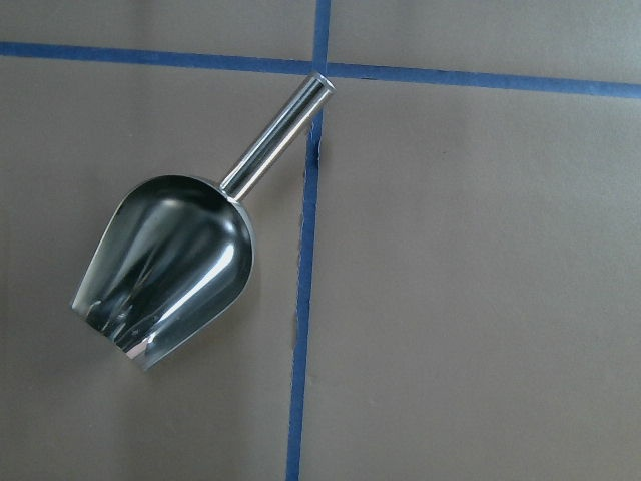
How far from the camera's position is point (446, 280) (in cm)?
34.5

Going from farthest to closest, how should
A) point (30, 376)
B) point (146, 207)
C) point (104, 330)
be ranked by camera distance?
point (30, 376) > point (104, 330) > point (146, 207)

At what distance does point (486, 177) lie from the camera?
0.341 metres

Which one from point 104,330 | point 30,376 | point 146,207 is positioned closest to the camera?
point 146,207

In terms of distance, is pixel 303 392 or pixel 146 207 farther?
pixel 303 392

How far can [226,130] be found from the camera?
337mm

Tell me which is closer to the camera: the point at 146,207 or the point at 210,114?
the point at 146,207

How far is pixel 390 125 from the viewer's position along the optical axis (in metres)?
0.338

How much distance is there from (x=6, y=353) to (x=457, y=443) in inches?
13.62

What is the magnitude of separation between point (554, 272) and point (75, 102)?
0.373 metres

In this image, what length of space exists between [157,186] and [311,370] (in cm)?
17.2

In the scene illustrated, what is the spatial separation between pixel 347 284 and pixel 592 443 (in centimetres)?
22.6

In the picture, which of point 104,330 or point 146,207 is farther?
point 104,330

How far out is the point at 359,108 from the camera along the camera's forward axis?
0.337m

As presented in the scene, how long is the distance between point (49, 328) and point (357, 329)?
0.229 metres

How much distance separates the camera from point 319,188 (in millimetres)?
340

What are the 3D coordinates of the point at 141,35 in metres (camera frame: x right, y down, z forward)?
(-0.129, -0.146, 0.332)

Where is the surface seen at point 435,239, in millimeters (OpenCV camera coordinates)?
(84, 1, 344)

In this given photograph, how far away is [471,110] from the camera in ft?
1.110

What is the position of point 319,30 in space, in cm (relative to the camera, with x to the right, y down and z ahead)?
(-0.1, -15.0, 33.4)

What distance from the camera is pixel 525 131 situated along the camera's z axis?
34.0 centimetres

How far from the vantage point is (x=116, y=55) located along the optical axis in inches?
13.11

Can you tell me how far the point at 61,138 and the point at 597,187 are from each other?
0.395m
